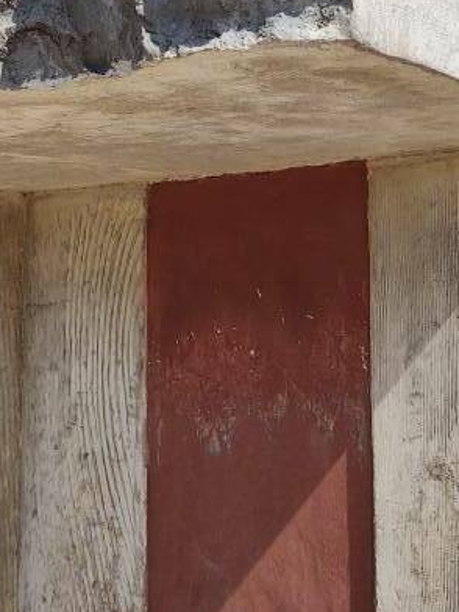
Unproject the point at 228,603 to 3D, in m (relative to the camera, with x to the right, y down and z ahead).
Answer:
(0.00, 0.52, 1.83)

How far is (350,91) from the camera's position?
1.10 meters

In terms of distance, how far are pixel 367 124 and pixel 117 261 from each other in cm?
79

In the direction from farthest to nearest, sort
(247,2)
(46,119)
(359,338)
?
1. (359,338)
2. (46,119)
3. (247,2)

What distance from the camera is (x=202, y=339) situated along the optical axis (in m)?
1.86

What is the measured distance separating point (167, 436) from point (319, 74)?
3.40ft

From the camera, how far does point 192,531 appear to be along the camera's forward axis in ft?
6.15

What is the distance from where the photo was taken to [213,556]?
1846 mm

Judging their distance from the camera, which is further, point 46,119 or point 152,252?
point 152,252

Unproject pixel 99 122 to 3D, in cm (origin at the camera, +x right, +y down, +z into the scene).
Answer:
(-17, -23, 127)

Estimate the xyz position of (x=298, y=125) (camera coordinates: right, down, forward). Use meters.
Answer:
(0.09, -0.23, 1.30)

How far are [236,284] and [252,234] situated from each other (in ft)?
0.31

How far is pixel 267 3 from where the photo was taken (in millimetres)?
908

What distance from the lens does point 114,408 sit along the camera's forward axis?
198cm

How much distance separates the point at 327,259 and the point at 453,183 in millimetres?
265

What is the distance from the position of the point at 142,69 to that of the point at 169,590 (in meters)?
1.19

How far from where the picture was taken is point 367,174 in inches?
63.6

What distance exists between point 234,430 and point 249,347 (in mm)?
149

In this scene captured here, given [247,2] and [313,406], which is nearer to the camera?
[247,2]

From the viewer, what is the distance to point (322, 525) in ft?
5.56

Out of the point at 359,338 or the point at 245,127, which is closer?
the point at 245,127

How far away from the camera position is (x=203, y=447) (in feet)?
6.08

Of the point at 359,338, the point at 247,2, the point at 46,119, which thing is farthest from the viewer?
the point at 359,338
